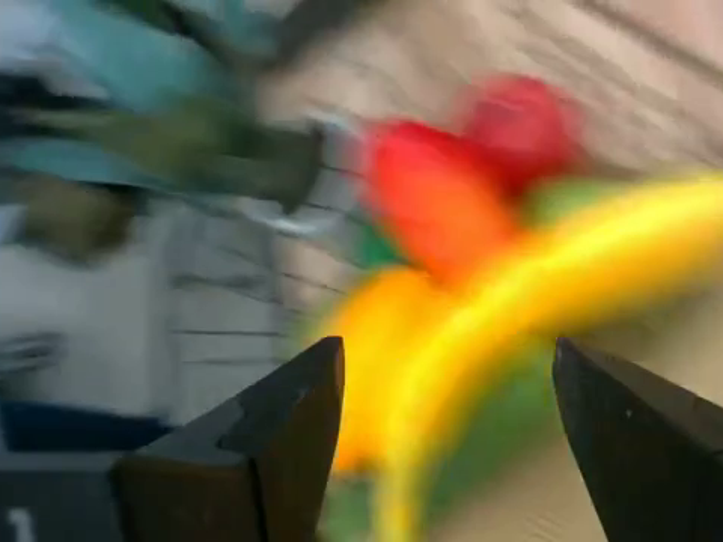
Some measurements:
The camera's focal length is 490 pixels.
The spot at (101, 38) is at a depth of 29.6 centimeters.
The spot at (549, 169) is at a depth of 25.1 centimeters.
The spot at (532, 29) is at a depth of 36.1 centimeters.
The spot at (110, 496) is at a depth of 3.7 centimeters.
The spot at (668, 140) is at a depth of 28.1 centimeters.
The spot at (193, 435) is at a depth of 6.5 centimeters.
